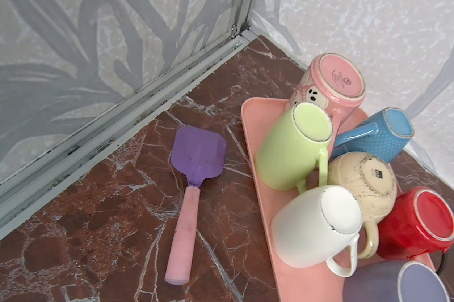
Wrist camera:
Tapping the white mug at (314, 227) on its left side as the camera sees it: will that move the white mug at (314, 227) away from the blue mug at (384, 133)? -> No
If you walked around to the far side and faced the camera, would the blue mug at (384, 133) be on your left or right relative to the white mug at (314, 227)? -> Left
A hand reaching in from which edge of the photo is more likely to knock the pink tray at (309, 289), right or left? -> Right
